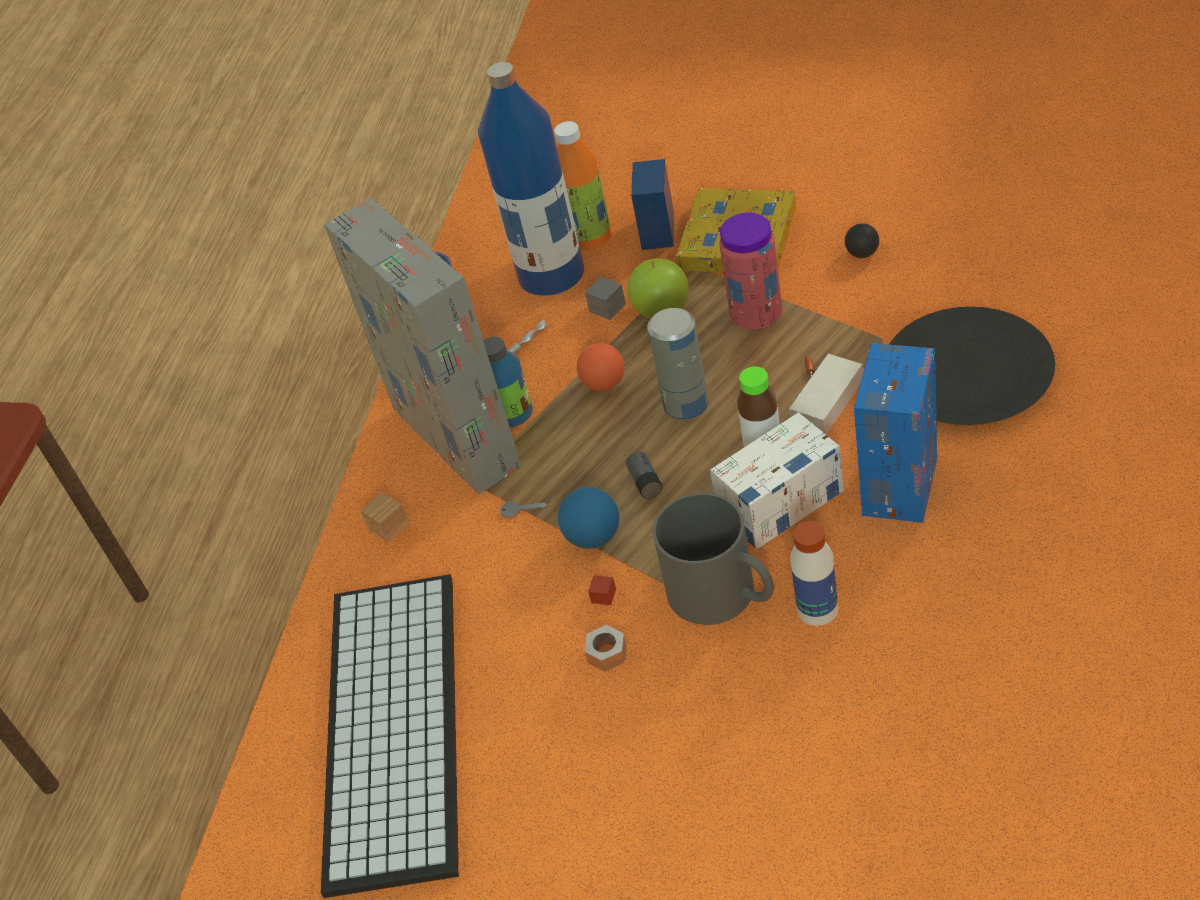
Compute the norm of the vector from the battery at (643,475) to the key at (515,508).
The distance is about 0.15m.

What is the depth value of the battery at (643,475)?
Somewhere near 1.76m.

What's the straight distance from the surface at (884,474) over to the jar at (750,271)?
Just about 0.33m.

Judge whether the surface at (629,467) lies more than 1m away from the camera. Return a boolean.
True

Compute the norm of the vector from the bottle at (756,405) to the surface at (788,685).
0.31m or so.

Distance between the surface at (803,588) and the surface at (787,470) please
I'd say 0.15m.

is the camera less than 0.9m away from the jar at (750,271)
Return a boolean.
False

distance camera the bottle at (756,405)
Close to 1.71m.

